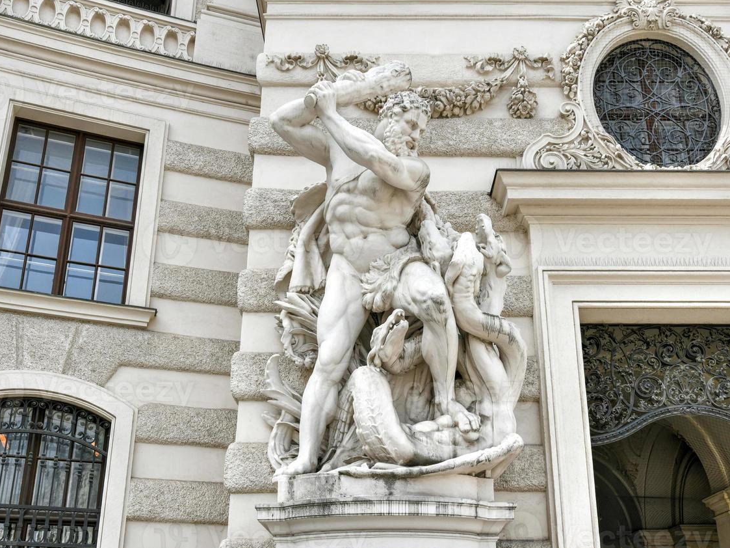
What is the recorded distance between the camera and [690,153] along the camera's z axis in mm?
8039

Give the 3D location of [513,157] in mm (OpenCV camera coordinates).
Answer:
(1431, -1126, 7924)

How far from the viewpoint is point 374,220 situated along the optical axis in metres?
6.47

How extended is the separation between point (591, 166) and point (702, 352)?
78.6 inches

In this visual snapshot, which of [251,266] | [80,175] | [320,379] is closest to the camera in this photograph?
[320,379]

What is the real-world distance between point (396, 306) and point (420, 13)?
12.4 feet

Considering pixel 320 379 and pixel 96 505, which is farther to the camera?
pixel 96 505

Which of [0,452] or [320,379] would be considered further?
[0,452]

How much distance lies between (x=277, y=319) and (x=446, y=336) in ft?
5.62

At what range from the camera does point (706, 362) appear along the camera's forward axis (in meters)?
7.53

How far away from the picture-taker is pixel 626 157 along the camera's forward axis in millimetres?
7767

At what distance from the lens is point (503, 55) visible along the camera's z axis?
8.30 metres

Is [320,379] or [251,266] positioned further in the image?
[251,266]

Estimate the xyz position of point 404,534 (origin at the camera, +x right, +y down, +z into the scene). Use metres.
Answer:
(0.26, 1.73, 5.51)

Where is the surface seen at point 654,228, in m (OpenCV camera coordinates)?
(2.67, -0.42, 7.54)

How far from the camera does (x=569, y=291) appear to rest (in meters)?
7.35

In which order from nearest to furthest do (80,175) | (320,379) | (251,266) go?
(320,379)
(251,266)
(80,175)

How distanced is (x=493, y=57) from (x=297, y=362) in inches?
146

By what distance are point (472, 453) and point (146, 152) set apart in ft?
17.1

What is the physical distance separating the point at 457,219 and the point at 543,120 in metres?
1.40

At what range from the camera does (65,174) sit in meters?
9.09

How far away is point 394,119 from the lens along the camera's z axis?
6.44 m

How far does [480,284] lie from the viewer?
631 centimetres
